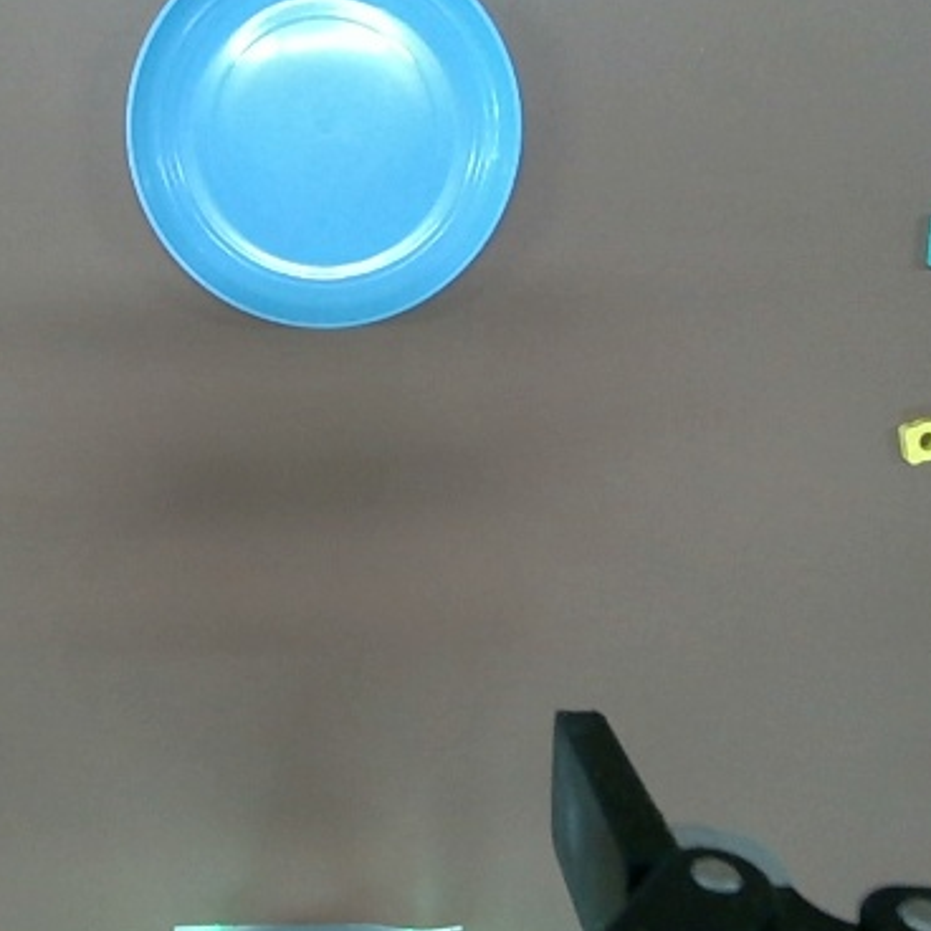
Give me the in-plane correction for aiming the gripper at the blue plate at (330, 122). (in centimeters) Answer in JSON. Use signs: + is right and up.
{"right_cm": 1.0, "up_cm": 15.5}
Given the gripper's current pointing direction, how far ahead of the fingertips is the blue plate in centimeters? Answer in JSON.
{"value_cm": 35.7}
